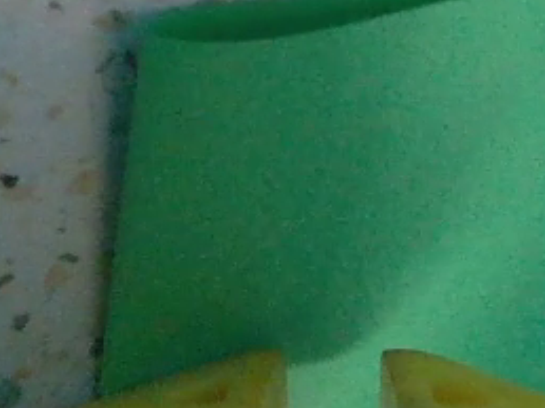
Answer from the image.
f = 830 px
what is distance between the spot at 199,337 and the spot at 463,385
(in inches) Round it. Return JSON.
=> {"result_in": 1}
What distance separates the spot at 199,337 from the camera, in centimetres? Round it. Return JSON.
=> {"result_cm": 9}
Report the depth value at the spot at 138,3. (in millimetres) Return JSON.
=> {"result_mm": 63}
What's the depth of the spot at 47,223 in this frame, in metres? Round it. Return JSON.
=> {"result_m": 0.07}
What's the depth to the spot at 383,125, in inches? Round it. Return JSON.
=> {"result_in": 3}
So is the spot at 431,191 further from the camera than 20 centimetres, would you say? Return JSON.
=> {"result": false}
